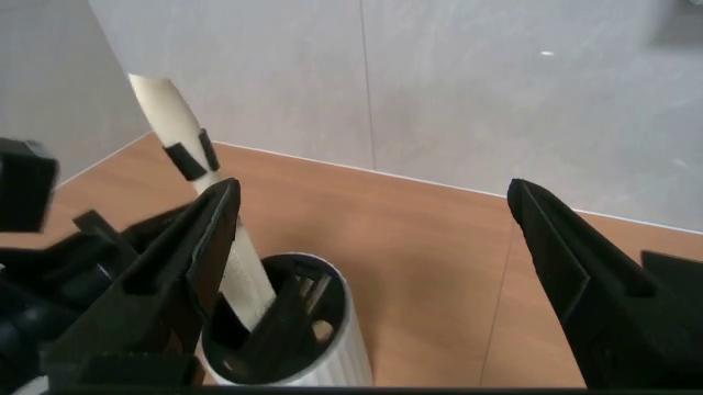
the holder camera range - 310 mm
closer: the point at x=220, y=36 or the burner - Not in frame
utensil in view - YES
